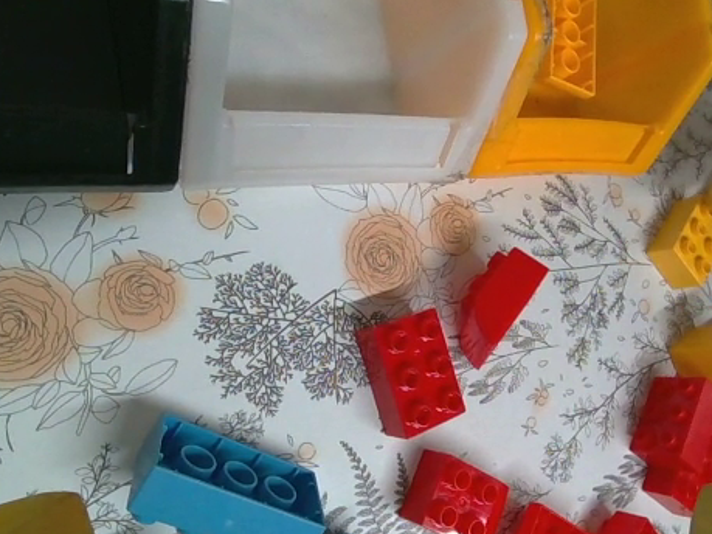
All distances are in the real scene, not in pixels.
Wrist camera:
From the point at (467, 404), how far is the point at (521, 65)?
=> 15.1 centimeters.
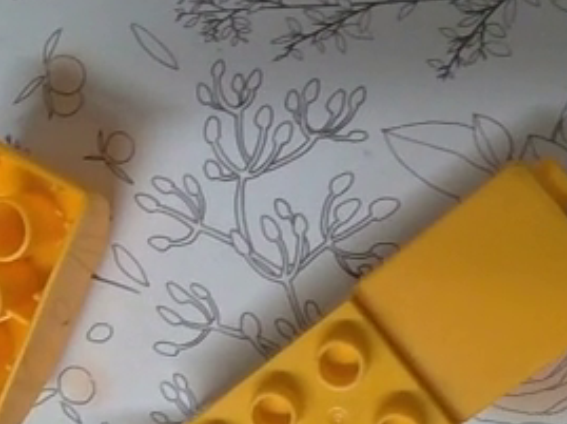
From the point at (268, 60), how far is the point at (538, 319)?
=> 7.2 centimeters.
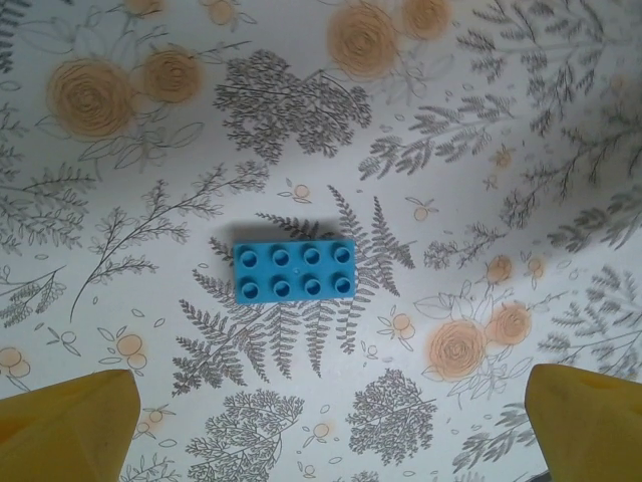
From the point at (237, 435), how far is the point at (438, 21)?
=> 26.9 centimeters.
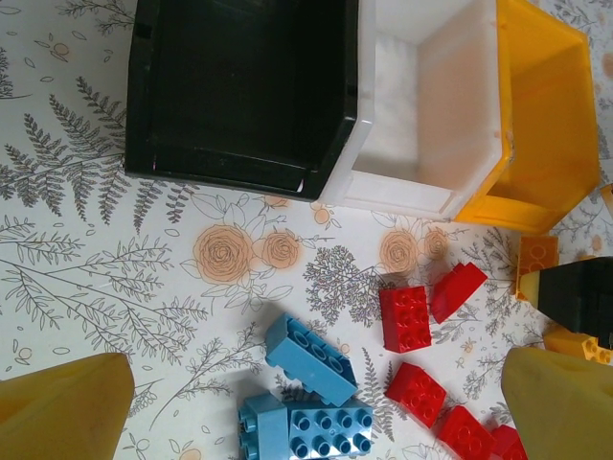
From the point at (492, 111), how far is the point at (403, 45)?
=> 12.1 centimeters.
